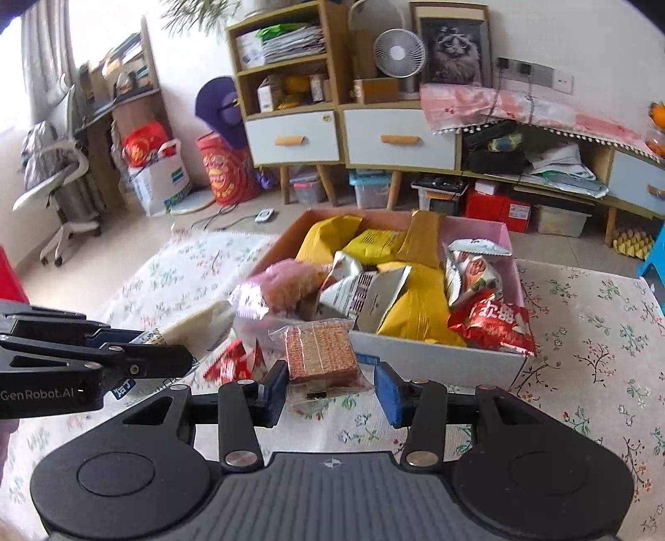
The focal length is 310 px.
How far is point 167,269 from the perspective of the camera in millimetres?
422

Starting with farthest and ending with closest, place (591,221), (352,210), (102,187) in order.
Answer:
(102,187) > (591,221) > (352,210)

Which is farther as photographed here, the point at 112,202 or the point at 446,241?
the point at 112,202

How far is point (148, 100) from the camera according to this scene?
1303 mm

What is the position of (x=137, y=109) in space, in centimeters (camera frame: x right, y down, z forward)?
(-112.9, -106.0, 126.9)

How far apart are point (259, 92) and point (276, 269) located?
1.005 metres

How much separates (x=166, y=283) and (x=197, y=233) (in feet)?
0.401

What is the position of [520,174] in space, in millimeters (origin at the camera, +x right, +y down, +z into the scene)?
(588, -376, 794)

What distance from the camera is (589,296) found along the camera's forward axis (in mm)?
269

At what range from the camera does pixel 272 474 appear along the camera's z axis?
5.0 cm

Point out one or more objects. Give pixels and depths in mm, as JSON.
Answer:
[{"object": "open cardboard box", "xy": [437, 357], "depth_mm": 208}, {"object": "red snack packet", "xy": [231, 366], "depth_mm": 235}, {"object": "orange-brown wafer packet", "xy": [320, 349], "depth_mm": 141}]

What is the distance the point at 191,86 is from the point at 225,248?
1.430 m

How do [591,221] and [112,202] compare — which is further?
[112,202]

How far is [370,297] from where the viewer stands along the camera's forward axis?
24.7 centimetres

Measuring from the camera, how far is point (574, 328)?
242 millimetres

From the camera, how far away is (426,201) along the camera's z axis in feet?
3.365

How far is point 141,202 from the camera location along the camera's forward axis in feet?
4.767

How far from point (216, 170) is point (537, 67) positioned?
4.643 feet
